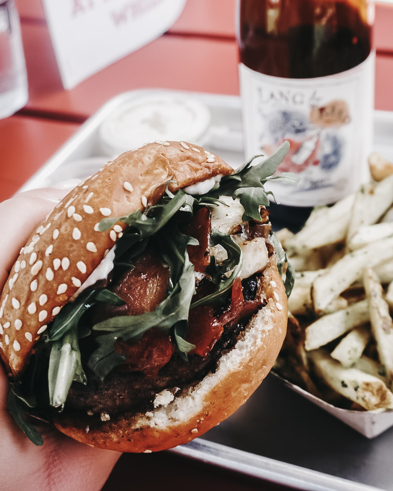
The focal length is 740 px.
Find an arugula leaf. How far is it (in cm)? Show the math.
Pixel: (154, 317)
Endpoints: (97, 375), (196, 241)
Size in pixels = sqrt((196 - 97)^2 + (375 - 241)^2) = 167 px
True size: about 6.1 cm
Depth = focal length * true size / size in pixels = 740 * 6.1 / 167 = 27.0 cm
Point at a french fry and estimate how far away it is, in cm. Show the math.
Pixel: (322, 228)
Endpoints: (290, 253), (354, 199)
Size in pixels = sqrt((354 - 290)^2 + (253 - 199)^2) = 84 px
True size: about 4.2 cm
Depth = focal length * true size / size in pixels = 740 * 4.2 / 84 = 37.0 cm
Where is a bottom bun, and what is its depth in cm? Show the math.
Pixel: (196, 396)
Endpoints: (99, 447), (286, 323)
Size in pixels = sqrt((286 - 99)^2 + (447 - 323)^2) = 224 px
True size: about 8.6 cm
Depth = focal length * true size / size in pixels = 740 * 8.6 / 224 = 28.4 cm
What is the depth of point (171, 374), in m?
0.28
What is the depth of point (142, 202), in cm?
27.5
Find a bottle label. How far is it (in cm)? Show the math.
Pixel: (311, 130)
Endpoints: (242, 64), (358, 185)
Size in pixels = sqrt((358 - 242)^2 + (185 - 64)^2) = 168 px
True size: about 9.6 cm
Depth = focal length * true size / size in pixels = 740 * 9.6 / 168 = 42.3 cm
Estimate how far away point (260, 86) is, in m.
0.42
